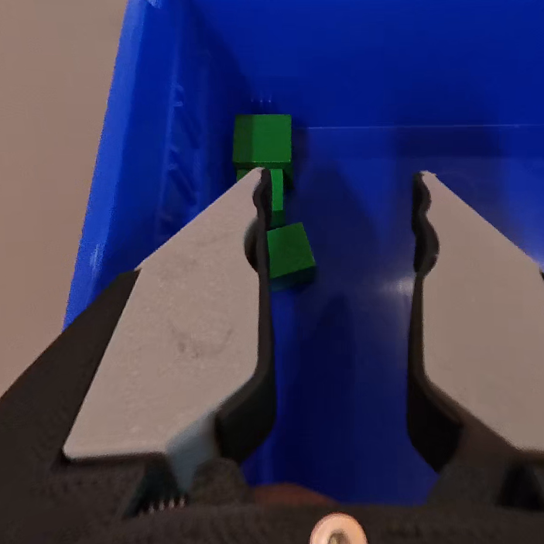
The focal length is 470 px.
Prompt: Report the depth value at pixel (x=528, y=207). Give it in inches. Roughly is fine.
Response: 8 inches.

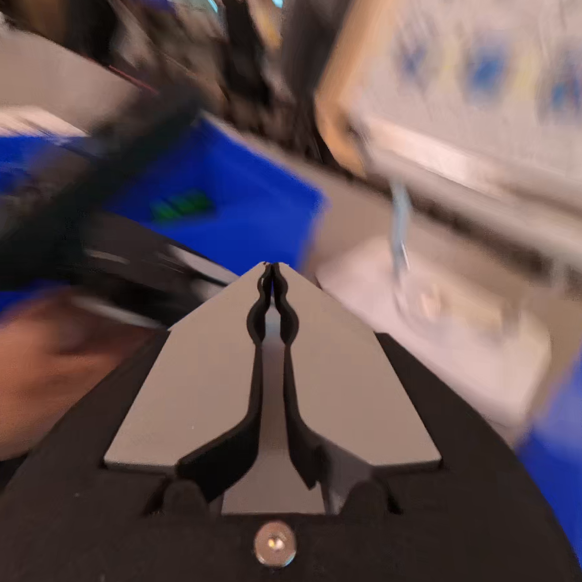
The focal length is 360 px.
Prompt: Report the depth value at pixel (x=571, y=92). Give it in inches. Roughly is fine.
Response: 10 inches.

